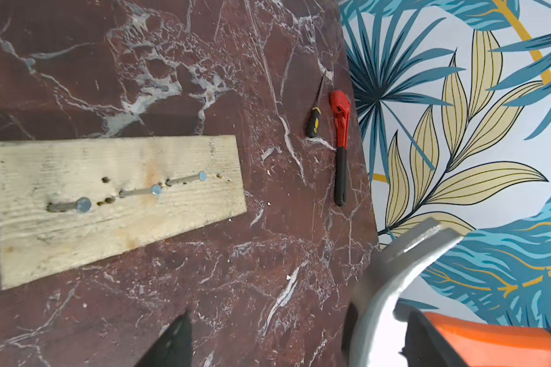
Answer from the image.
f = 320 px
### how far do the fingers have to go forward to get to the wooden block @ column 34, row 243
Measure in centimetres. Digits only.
8.4

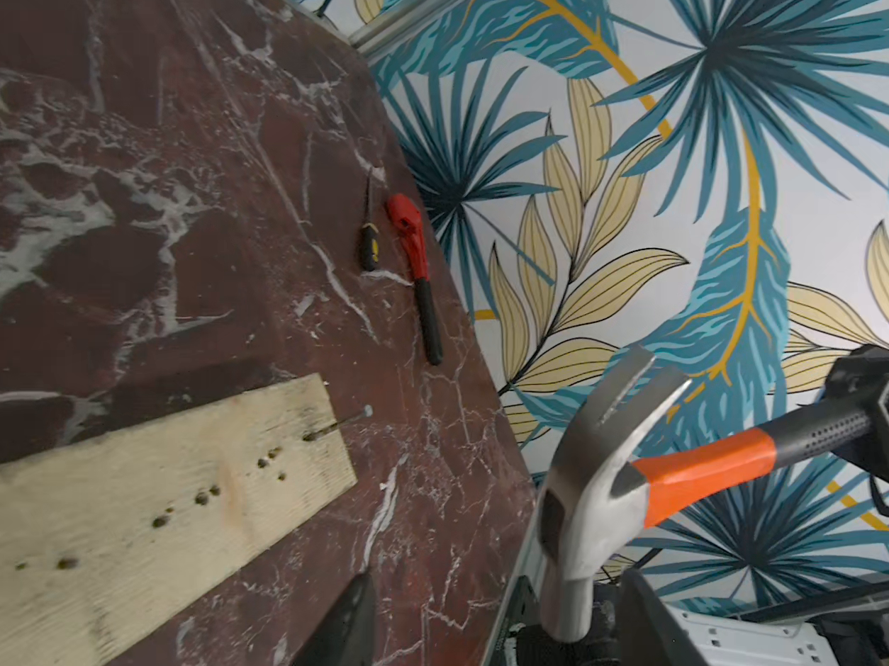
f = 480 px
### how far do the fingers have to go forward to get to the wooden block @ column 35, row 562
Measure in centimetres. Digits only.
5.4

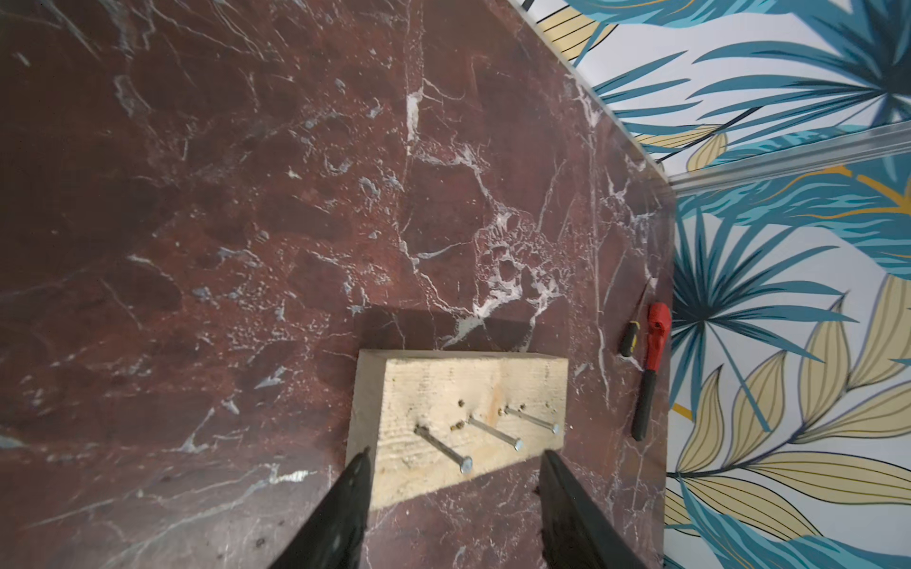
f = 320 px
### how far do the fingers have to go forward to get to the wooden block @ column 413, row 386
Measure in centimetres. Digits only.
8.6

